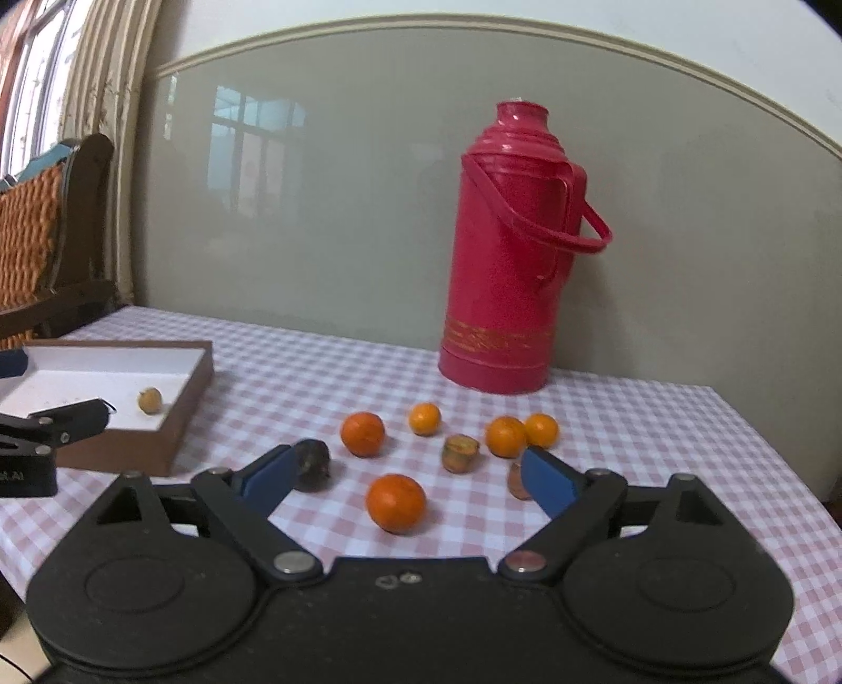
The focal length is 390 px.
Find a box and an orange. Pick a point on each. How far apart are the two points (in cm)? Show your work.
Box: at (179, 426), depth ≈ 31.1 cm
Orange: at (396, 503), depth ≈ 24.3 cm
Offset across the image ≈ 20.5 cm
Depth offset = 31.1 - 24.3 = 6.8 cm
Total distance = sqrt(offset across the image^2 + depth offset^2) = sqrt(20.5^2 + 6.8^2) = 21.6 cm
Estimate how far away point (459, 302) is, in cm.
48.5
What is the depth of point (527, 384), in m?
0.479
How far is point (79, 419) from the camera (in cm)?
13.1
